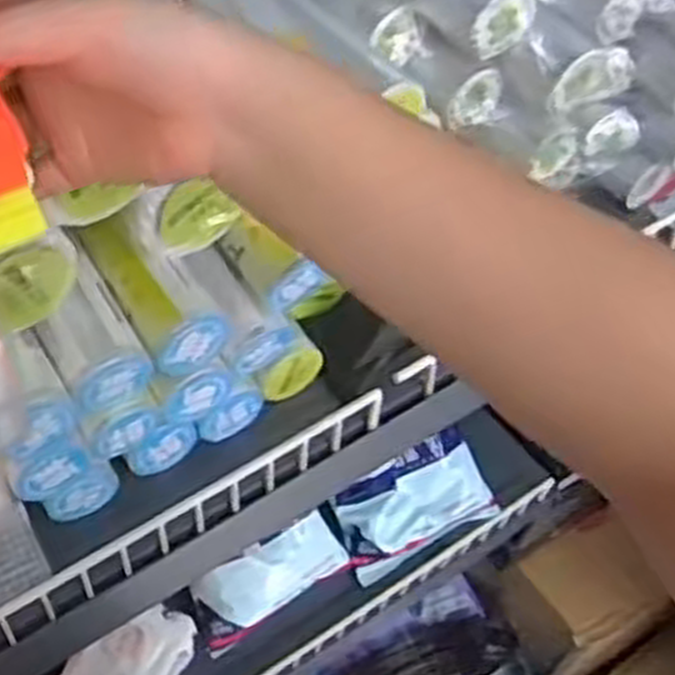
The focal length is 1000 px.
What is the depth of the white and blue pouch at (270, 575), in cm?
98.5
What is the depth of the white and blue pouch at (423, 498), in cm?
102.1
